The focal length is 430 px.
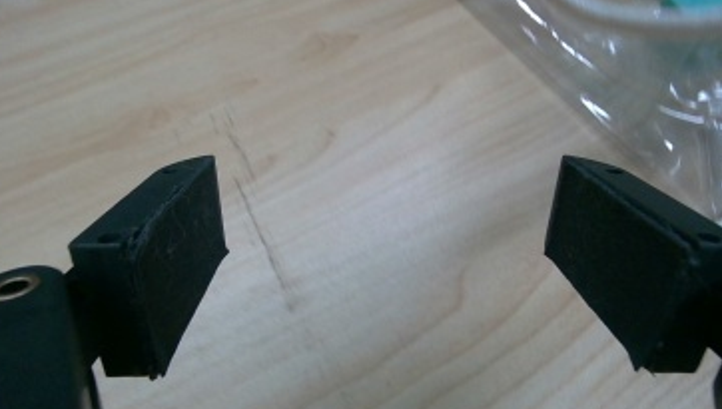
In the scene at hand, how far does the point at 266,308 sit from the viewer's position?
178 mm

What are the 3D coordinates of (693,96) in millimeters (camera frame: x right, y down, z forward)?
(172, -56, 221)

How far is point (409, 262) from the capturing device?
18.5cm

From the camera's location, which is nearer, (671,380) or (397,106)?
(671,380)

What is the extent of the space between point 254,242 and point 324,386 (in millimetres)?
69

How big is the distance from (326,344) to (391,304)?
0.100 feet

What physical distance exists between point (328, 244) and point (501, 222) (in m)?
0.077

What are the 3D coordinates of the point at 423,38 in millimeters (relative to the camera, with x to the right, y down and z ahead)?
(38, -99, 258)

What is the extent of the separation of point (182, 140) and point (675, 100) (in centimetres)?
25.7

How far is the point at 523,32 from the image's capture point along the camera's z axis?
25.4 cm

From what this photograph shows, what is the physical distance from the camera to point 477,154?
0.211 metres

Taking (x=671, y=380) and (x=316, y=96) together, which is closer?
(x=671, y=380)

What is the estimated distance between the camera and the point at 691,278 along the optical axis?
0.203ft

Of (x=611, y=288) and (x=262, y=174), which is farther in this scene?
(x=262, y=174)

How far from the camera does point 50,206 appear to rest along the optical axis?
0.692ft

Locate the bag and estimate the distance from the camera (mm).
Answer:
(657,86), 226 mm

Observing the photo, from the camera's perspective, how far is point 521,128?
21.8 centimetres

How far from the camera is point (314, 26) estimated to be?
0.886 feet
